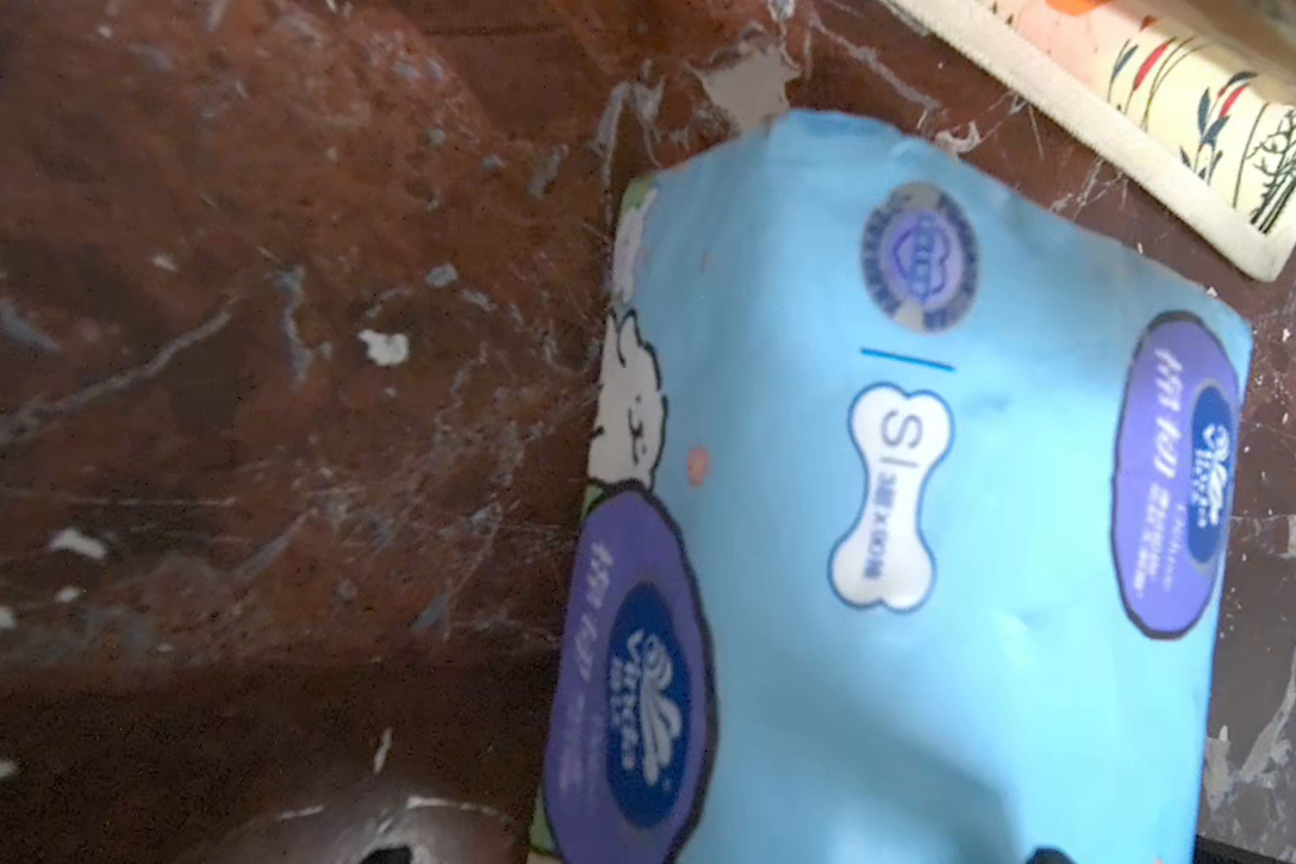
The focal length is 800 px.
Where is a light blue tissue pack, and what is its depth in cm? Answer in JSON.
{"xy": [916, 447], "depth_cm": 9.1}
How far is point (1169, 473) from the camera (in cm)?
11.3
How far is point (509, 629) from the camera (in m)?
0.12
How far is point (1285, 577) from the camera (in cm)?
26.2
